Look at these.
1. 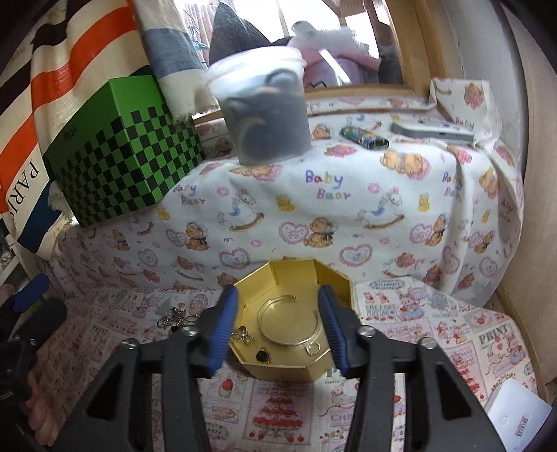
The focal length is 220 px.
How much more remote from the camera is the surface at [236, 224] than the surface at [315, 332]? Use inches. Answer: Approximately 1.1in
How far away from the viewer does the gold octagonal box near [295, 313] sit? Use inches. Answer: Approximately 8.3in
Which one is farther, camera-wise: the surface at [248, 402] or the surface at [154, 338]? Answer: The surface at [154, 338]
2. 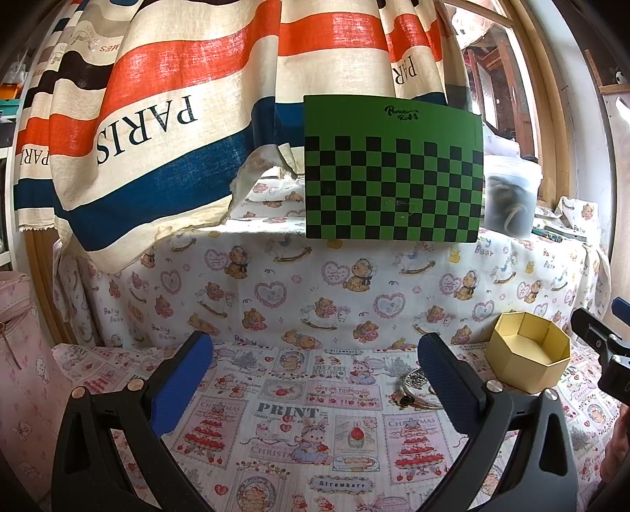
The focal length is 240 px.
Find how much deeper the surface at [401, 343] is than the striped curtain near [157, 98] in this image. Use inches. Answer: Approximately 4.4in
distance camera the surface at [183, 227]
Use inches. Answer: Approximately 10.4in
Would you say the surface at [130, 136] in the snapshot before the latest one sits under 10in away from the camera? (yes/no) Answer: Yes
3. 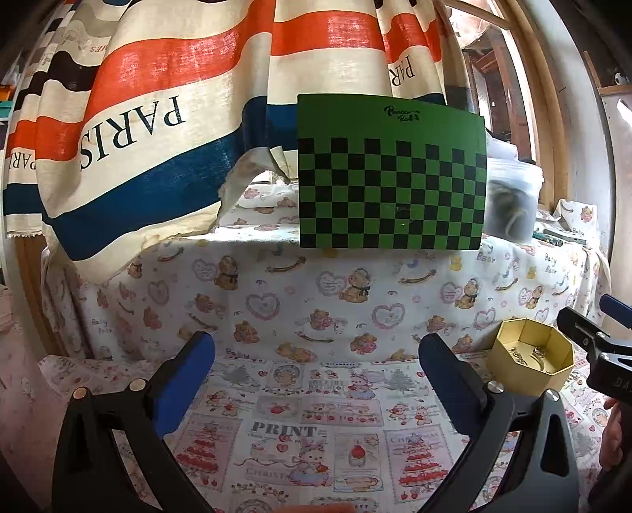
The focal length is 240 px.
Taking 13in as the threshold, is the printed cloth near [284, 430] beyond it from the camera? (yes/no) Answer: No
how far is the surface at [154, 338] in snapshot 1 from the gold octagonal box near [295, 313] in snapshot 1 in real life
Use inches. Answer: Approximately 7.1in
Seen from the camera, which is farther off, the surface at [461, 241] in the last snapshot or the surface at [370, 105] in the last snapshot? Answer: The surface at [461, 241] in the last snapshot
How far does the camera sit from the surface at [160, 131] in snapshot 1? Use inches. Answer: Approximately 7.3in
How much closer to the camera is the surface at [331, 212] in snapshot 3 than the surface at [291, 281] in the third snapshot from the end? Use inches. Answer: 2.0in
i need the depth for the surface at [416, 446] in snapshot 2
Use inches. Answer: Approximately 5.6in
